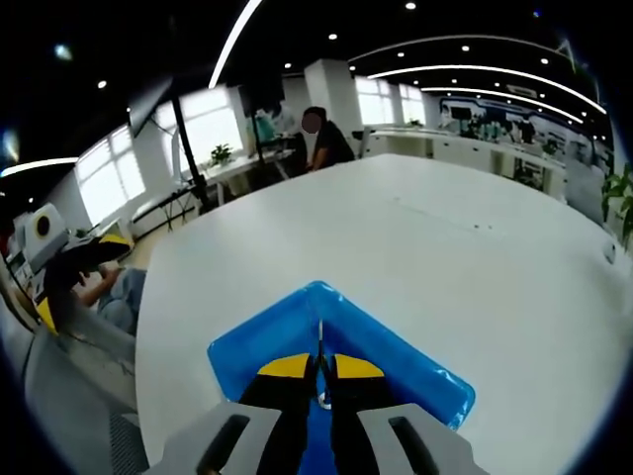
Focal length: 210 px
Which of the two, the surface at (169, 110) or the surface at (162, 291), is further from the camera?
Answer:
surface at (169, 110)
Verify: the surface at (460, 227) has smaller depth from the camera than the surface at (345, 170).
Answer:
Yes
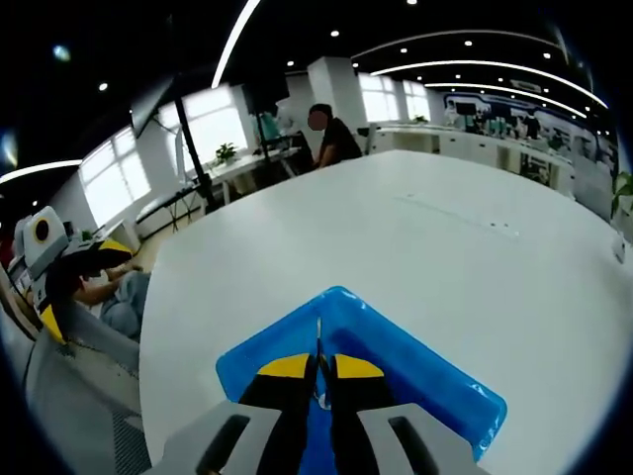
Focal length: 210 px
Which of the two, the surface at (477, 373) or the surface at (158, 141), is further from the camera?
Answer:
surface at (158, 141)
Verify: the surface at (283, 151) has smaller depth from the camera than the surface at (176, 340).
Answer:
No
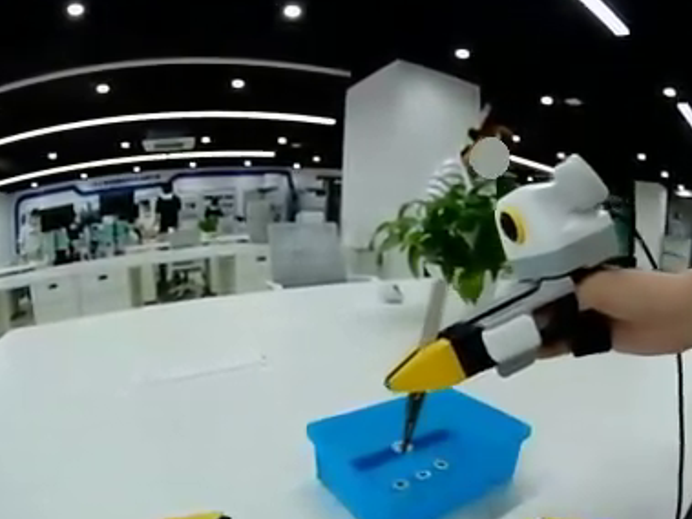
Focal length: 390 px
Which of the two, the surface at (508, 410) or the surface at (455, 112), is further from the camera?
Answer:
surface at (455, 112)
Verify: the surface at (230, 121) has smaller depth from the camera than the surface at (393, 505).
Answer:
No
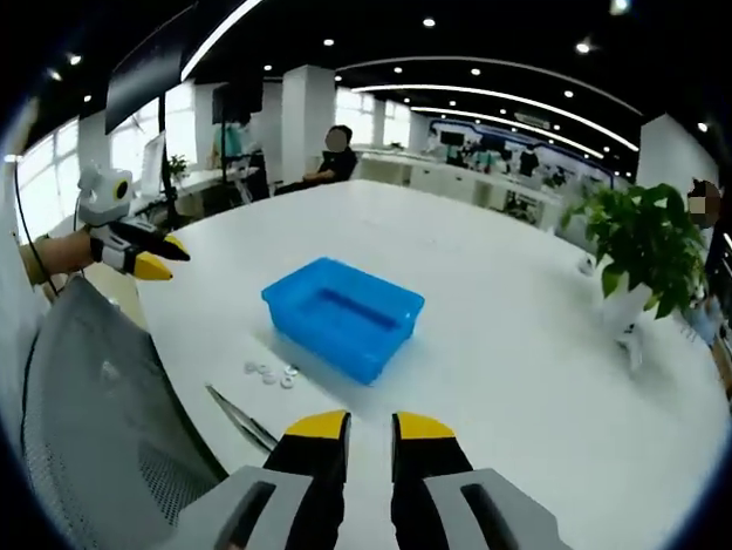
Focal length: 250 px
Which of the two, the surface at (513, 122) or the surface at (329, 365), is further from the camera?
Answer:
surface at (513, 122)
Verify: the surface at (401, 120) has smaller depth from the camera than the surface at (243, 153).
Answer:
No
